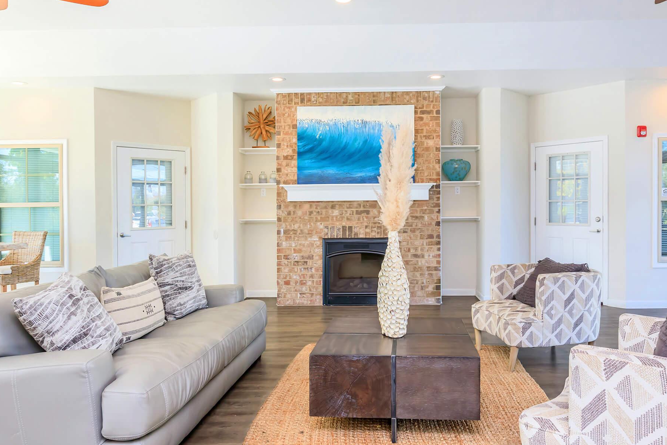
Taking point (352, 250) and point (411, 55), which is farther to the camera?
point (352, 250)

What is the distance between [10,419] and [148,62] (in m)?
4.02

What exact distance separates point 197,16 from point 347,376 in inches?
149

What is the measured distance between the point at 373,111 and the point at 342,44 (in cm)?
98

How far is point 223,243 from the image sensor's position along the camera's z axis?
5992 millimetres

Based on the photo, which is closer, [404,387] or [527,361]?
[404,387]

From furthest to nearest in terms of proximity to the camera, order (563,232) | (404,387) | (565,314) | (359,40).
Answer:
(563,232) → (359,40) → (565,314) → (404,387)

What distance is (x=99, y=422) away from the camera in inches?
75.0

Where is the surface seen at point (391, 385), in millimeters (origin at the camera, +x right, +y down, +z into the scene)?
(285, 794, 2289)

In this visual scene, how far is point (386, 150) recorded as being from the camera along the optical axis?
2466mm

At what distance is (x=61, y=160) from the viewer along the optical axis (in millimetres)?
5734

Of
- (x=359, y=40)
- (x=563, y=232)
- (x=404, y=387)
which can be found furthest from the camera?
(x=563, y=232)

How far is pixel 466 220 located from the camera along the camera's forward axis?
6.06m

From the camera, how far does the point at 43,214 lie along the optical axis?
19.1 ft

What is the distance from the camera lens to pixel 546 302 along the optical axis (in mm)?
3056

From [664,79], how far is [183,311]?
5.50 metres

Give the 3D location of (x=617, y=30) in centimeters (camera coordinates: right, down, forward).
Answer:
(285, -192, 456)

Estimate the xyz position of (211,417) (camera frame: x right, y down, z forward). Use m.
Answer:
(-0.67, 1.07, 2.63)

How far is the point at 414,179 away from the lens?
216 inches

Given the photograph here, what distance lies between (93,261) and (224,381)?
3681 millimetres

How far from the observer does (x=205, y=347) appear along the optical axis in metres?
2.50

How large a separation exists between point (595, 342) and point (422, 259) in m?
2.33

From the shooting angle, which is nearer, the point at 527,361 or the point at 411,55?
the point at 527,361
